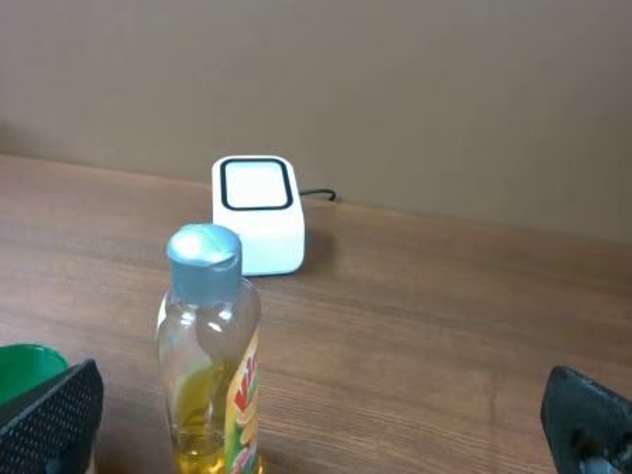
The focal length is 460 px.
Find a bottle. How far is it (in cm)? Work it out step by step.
Pixel: (212, 308)
Edges: (158, 351), (256, 349)
Size in the image = sqrt((256 - 158)^2 + (351 - 349)^2) = 98 px
Physical size ≈ 4.3 cm
Depth = focal length * physical size / size in the image = 460 * 4.3 / 98 = 20.2 cm
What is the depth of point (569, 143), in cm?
55.1
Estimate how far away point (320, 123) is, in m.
0.606
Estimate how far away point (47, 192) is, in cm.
61.1
